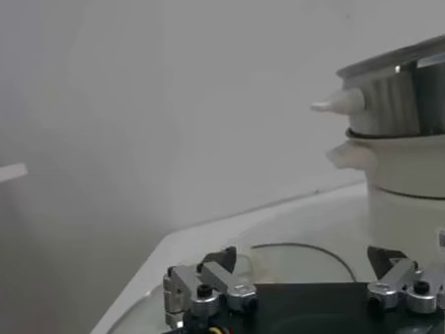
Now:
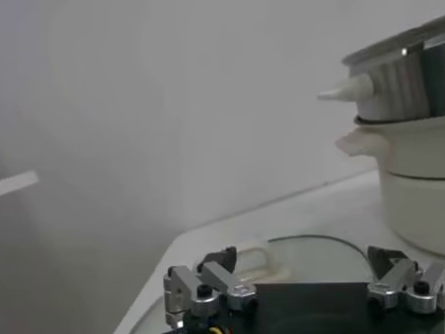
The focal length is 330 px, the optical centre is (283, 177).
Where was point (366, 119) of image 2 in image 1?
[358, 132]
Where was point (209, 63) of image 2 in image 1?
[207, 64]
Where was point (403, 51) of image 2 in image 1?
[397, 68]
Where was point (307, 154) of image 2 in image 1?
[298, 161]
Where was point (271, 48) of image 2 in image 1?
[269, 54]
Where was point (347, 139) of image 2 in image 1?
[337, 151]
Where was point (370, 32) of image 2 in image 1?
[369, 45]
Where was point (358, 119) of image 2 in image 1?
[350, 132]
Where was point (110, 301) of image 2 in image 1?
[89, 298]
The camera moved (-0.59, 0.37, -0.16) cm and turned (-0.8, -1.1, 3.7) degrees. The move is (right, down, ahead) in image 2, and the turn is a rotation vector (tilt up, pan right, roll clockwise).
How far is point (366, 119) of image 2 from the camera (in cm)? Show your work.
Same point in image 1: (358, 132)
Lens distortion: small
Corrected for the turn = (358, 132) rotated by (0.8, 1.1, -3.7) degrees = (362, 122)
Shift in x = 362 - 366 = -4 px, too small to triangulate
Depth by eye ≈ 33.8 cm
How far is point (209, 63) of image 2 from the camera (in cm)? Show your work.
Same point in image 1: (207, 64)
Lens distortion: small
Corrected for the turn = (207, 64) rotated by (0.8, 1.1, -3.7) degrees = (206, 64)
Shift in x = 206 - 209 = -3 px, too small to triangulate
Depth by eye ≈ 61.9 cm
